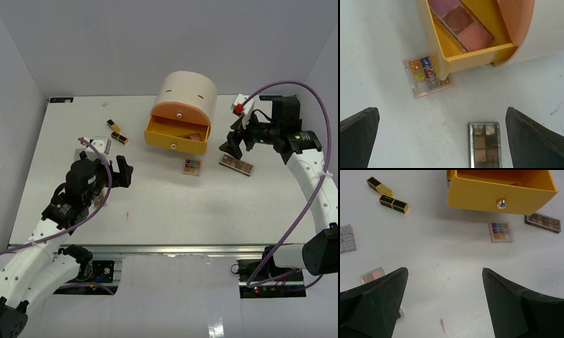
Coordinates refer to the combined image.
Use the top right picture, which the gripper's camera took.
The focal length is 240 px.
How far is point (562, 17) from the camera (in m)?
0.232
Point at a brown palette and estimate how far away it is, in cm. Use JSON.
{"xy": [486, 162], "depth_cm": 38.6}
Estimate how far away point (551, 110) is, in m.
0.426
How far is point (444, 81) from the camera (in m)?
0.407
